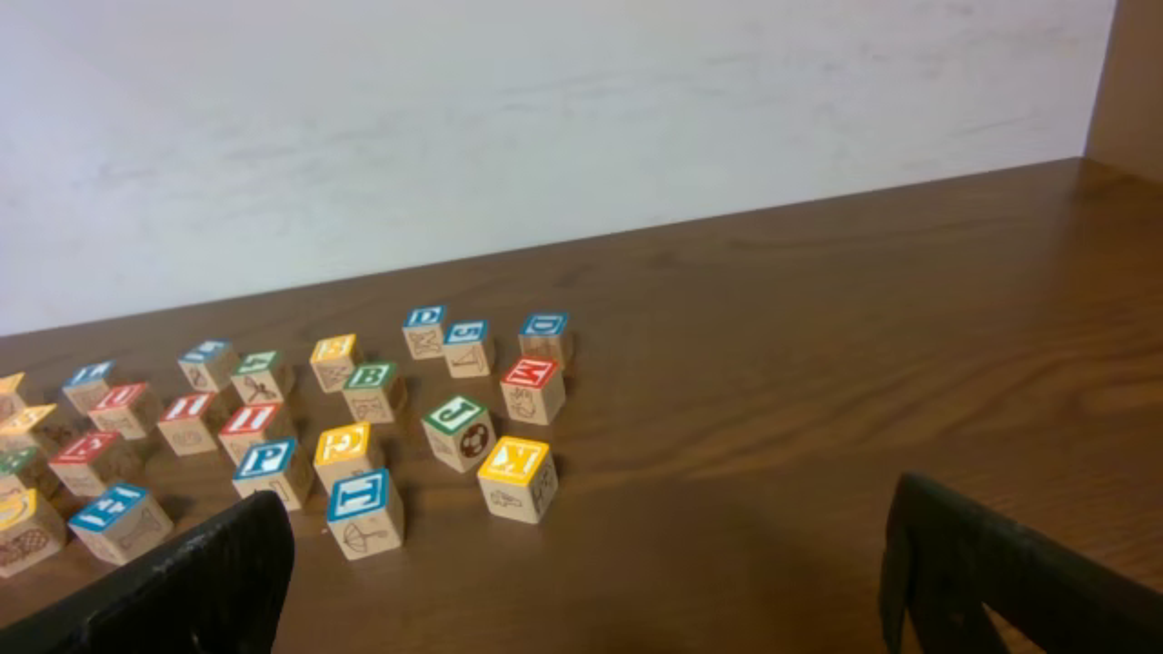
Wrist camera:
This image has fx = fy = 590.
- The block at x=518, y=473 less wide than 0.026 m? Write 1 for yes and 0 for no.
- 0
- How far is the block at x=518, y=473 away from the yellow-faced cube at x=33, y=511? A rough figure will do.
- 0.28 m
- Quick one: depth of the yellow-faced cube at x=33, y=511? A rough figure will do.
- 0.33 m
